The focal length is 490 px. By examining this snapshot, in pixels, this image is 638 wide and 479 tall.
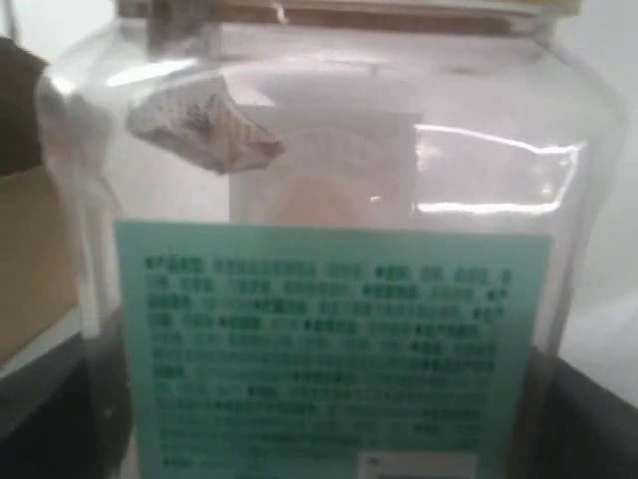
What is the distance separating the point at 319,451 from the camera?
6.1 centimetres

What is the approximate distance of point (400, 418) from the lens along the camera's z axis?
0.204 feet

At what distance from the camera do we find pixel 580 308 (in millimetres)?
662

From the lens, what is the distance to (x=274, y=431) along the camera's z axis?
0.061 metres

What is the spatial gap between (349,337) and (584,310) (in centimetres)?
70.4

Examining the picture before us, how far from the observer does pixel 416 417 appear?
62 millimetres

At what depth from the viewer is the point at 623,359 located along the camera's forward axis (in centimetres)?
66.5

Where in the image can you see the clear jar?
[329,250]

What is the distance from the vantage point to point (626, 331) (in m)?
0.641

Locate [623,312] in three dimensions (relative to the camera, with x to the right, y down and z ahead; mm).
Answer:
(388, 120, 630)

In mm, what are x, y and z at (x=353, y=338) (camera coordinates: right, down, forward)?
(4, 15, 61)

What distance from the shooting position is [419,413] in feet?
0.204
